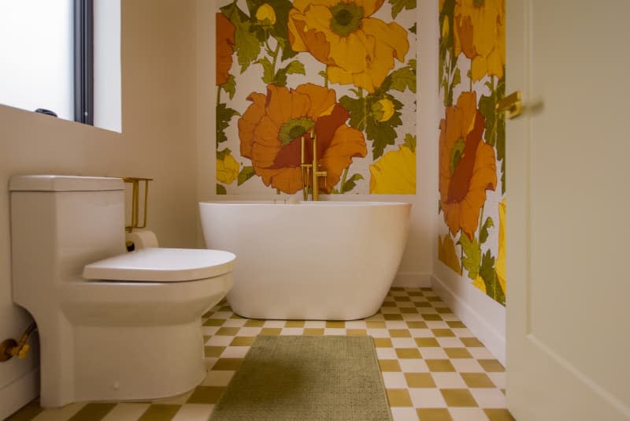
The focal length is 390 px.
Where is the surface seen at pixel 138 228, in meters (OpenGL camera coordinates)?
(-0.89, -0.09, -1.98)

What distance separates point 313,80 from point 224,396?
6.87ft

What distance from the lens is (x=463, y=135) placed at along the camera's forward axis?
2070 millimetres

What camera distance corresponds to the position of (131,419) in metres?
1.14

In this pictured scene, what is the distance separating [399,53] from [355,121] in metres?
0.55

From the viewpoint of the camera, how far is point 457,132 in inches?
85.7

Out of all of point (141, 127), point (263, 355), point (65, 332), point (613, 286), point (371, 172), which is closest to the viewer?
point (613, 286)

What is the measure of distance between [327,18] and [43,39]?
1.71 metres

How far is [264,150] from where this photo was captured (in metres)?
2.72

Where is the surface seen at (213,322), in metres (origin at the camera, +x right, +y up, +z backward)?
(-0.52, -0.57, -2.00)

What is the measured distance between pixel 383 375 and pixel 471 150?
1.18 m

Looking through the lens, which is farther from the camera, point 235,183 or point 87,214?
point 235,183

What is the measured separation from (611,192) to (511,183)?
38 centimetres

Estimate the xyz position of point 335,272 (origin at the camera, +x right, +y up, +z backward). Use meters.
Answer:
(0.10, -0.31, -1.95)

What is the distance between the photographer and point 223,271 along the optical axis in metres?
1.26

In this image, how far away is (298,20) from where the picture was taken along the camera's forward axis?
268 centimetres

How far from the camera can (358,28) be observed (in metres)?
2.67

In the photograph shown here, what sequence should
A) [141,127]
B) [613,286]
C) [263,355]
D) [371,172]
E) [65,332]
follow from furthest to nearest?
[371,172] > [141,127] > [263,355] > [65,332] > [613,286]

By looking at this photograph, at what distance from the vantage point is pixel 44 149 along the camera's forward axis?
1.32 m

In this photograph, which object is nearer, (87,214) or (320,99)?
(87,214)

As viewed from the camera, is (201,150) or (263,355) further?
(201,150)

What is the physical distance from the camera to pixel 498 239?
163 cm

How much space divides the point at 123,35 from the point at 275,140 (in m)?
1.12
